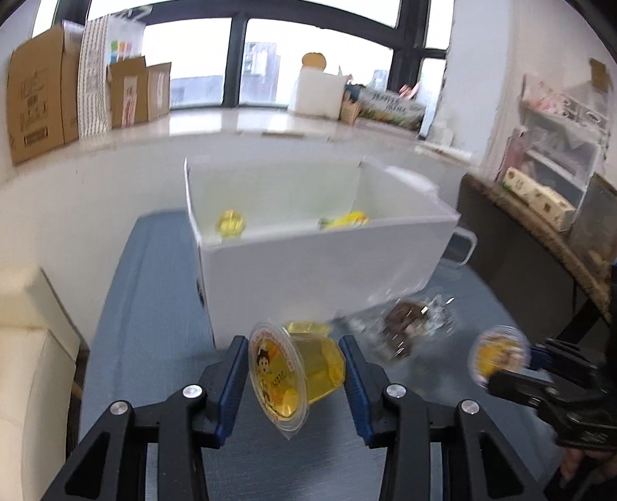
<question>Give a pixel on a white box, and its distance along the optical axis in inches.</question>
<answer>(320, 258), 7.9 inches</answer>
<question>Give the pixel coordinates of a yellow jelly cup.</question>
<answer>(299, 373)</answer>
